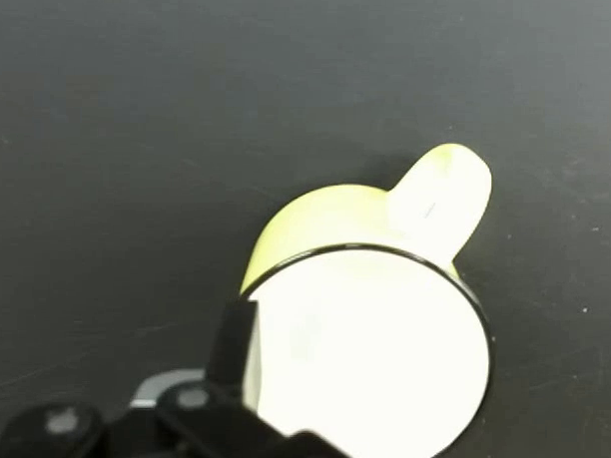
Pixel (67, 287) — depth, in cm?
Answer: Approximately 33.6 cm
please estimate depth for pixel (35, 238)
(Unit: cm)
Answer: Approximately 32.8 cm
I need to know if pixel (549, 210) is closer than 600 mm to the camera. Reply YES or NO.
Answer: YES
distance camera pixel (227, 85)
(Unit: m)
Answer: Approximately 0.302 m
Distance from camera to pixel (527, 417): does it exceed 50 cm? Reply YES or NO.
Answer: NO
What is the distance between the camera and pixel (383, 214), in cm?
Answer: Approximately 27.6 cm
